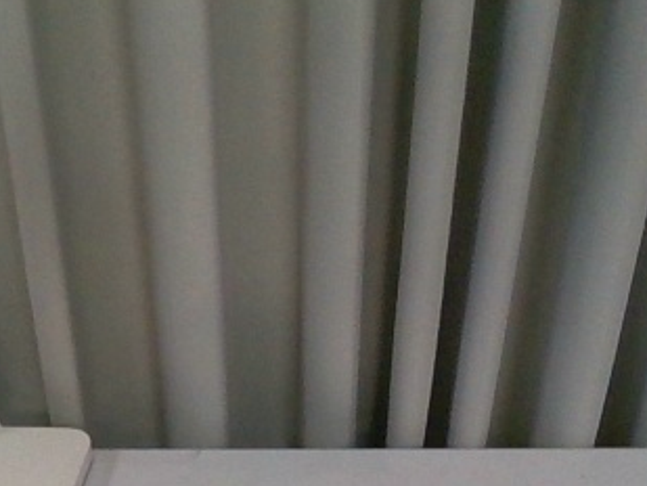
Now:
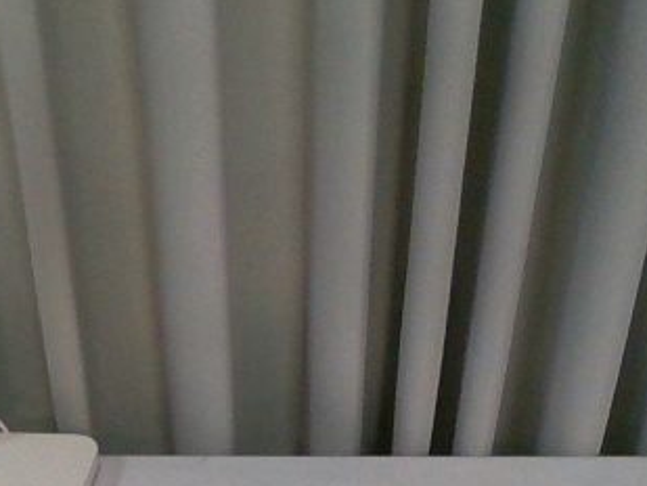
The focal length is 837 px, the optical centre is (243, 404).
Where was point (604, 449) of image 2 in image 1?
[598, 440]
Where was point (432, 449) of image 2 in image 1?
[426, 441]
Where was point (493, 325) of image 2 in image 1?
[487, 317]
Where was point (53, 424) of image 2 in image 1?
[46, 417]
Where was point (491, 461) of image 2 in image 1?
[485, 454]
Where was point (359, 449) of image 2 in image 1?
[353, 441]
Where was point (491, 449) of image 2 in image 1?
[485, 441]
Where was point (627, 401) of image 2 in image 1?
[621, 392]
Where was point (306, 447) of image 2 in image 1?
[301, 439]
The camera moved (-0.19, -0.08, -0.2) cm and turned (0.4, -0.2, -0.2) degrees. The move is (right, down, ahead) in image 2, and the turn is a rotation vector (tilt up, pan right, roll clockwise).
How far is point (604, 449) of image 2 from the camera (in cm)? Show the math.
Same point in image 1: (598, 440)
Lens distortion: small
With the camera's turn undone = (598, 440) rotated by (-0.4, 0.2, 0.2) degrees = (601, 447)
Shift in x = 601 − 604 = -3 px, too small to triangulate
Depth ≈ 63.1 cm
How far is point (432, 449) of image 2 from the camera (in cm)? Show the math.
Same point in image 1: (426, 441)
Lens distortion: small
With the camera's turn undone = (426, 441) rotated by (-0.4, 0.2, 0.2) degrees = (429, 448)
Shift in x = 429 − 432 = -3 px, too small to triangulate
Depth ≈ 63.2 cm
